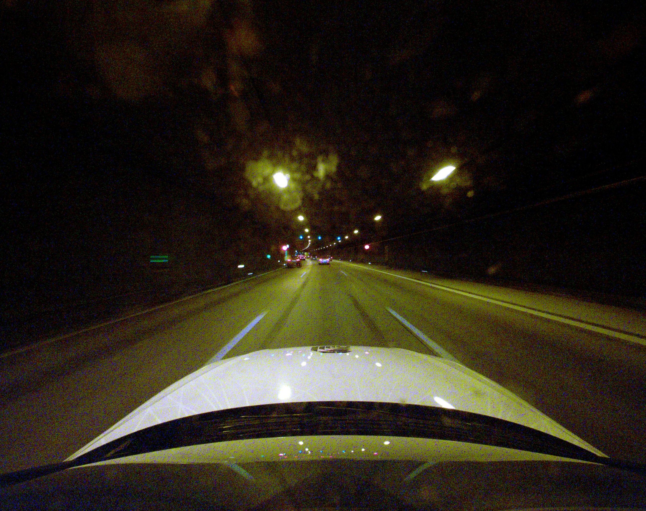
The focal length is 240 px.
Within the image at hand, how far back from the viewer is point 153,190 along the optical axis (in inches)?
382

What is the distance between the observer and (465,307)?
22.5 feet

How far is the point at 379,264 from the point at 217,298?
29917 mm

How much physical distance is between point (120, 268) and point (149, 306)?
1933 mm

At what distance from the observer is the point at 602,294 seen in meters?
7.96

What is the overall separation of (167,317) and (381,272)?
708 inches

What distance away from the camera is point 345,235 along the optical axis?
4341 centimetres

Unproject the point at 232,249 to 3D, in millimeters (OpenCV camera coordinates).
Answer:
(-7165, -362, 18293)

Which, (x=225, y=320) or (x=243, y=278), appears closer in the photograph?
(x=225, y=320)

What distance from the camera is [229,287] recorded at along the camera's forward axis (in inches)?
470

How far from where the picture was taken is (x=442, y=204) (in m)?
15.8

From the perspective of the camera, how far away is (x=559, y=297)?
819 centimetres

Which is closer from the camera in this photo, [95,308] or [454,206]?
[95,308]

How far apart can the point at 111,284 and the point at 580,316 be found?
13.2 meters

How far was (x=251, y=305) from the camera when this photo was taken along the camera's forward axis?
24.9 ft

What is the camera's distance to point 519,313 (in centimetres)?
614

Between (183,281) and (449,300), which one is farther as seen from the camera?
(183,281)

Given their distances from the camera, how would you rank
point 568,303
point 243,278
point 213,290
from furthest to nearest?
point 243,278
point 213,290
point 568,303

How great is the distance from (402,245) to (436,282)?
15.5 metres

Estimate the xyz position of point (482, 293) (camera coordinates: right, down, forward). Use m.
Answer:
(5.91, 1.49, 9.21)

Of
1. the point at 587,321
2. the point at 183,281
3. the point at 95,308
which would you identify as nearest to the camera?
the point at 587,321

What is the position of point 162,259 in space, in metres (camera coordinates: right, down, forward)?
(-6.90, 0.23, 10.11)

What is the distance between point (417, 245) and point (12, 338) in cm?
2429
